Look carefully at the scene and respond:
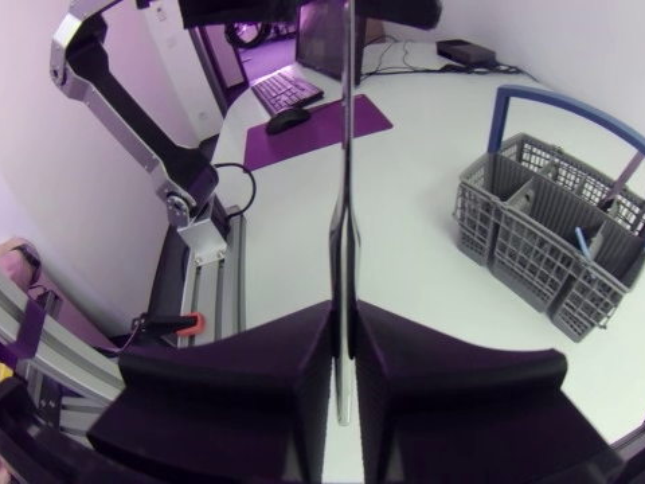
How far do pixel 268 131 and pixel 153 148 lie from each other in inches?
17.28

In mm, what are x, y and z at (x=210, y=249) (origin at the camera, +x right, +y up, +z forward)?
(-168, -12, 437)

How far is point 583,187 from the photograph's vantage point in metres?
0.266

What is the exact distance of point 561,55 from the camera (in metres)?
0.529

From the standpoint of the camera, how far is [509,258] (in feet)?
0.941

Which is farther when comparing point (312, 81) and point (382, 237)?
point (312, 81)

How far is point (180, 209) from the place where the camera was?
0.381 m

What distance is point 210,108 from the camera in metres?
2.563

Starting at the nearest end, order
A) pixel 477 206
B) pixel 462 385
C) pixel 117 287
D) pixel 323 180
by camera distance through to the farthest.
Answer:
pixel 462 385
pixel 477 206
pixel 323 180
pixel 117 287

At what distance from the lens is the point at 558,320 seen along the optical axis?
25.8 centimetres

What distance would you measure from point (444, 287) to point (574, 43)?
76.3 cm

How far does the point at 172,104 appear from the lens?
2284 mm

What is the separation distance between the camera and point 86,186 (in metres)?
1.227

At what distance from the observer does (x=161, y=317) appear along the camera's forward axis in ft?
1.115

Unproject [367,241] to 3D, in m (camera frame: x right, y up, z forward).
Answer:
(0.064, 0.001, 0.433)

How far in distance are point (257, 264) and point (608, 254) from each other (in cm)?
47.0

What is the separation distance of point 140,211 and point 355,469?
190.5cm

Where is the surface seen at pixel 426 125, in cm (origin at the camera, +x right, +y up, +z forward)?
(22.7, 25.6, 61.0)

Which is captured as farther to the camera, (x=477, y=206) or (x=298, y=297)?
(x=298, y=297)

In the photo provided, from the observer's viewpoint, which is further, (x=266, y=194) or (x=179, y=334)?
(x=266, y=194)

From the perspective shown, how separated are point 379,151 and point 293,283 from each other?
32.7 cm

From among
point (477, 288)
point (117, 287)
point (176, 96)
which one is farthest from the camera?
point (176, 96)

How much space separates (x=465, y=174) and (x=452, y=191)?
0.538 feet
